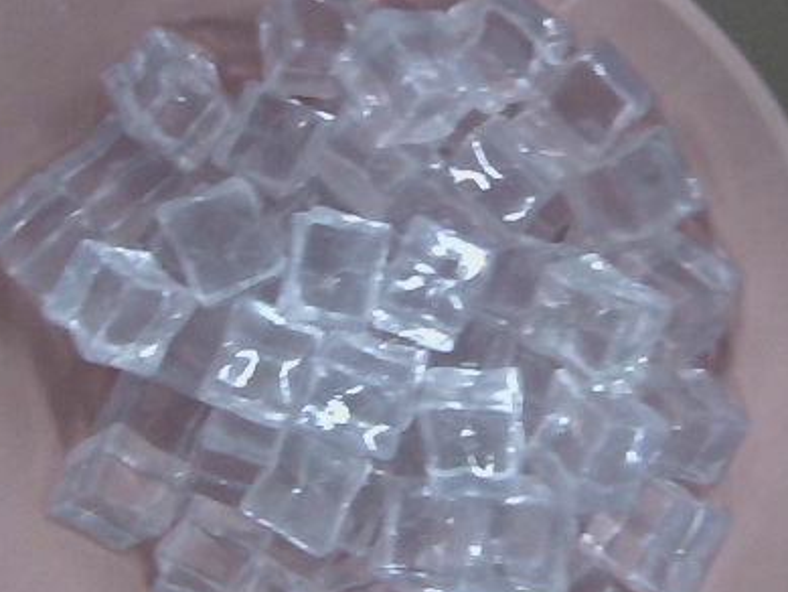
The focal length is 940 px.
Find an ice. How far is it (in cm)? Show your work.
Location: (118, 305)
Edges: (64, 271), (169, 339)
Size in pixels = √((169 - 64)² + (339 - 271)²) = 125 px
Real size ≈ 2.7 cm
Depth = focal length × real size / size in pixels = 940 × 2.7 / 125 = 20.3 cm
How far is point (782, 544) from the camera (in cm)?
19.0
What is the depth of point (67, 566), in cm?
21.9
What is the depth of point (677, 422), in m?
0.213
